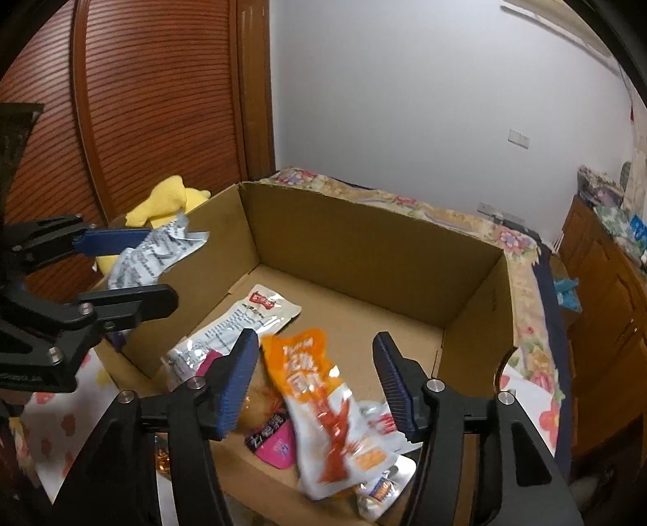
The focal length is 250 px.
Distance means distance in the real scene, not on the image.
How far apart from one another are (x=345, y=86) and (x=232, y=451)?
6.709 ft

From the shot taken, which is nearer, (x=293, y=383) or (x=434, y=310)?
(x=293, y=383)

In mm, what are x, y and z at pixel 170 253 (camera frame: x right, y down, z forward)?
(-82, -6, 119)

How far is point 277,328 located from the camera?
269mm

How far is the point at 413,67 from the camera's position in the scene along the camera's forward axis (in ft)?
4.13

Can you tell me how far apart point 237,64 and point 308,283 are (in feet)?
3.65

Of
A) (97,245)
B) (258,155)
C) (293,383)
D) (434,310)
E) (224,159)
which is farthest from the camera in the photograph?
(258,155)

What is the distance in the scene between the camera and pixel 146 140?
65.0 centimetres

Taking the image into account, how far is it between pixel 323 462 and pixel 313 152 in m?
2.18

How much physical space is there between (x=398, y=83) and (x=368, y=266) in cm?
174.4

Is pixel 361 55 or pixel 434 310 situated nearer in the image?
pixel 434 310

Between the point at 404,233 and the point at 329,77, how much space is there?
1911 mm

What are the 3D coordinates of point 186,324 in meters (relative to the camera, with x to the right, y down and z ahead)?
(-0.161, 0.071, 0.259)

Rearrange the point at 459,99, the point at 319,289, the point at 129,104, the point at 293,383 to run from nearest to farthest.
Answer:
the point at 293,383 < the point at 319,289 < the point at 129,104 < the point at 459,99

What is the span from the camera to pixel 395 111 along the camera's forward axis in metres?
1.53

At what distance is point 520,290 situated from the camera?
71.6 cm

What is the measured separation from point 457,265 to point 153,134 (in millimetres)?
975

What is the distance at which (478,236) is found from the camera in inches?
37.11

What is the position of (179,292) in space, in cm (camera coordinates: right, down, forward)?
(-15.8, 3.1, 24.5)

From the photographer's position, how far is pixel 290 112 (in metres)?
1.87

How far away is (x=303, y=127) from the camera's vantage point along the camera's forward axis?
1908 mm

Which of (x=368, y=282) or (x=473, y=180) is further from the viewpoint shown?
(x=473, y=180)

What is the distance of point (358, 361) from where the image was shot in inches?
9.64
